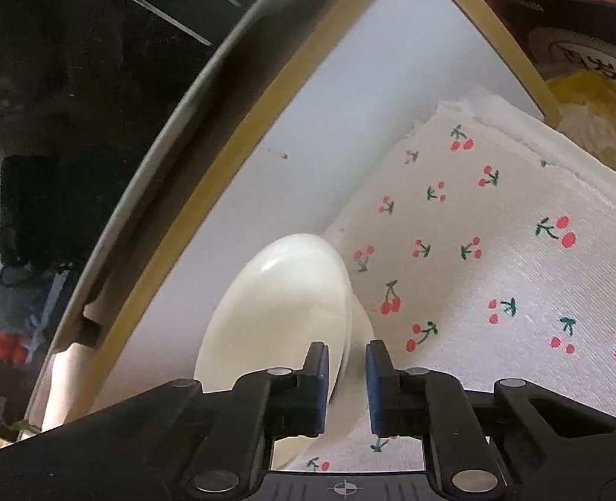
(1) Roughly how far is point <524, 280> from point <448, 72> in the actual scene? Reply in plain English.
Solution: It comes to 164 mm.
(2) Where along the depth axis is point <112, 446>, counting from the camera? Reply in plain English.
Solution: About 64 mm.
(3) depth of point <490, 102>
Reply in plain English.
Solution: 206 mm or so.
(4) Point <524, 280> — depth? Reply in plain English.
Solution: About 149 mm from the camera.
(5) Tell me if point <148, 347> is nearer to the camera than 220 mm. Answer yes or no.
Solution: no
(6) Estimate depth: point <125, 104>. Reply in plain English.
Solution: About 179 mm from the camera.
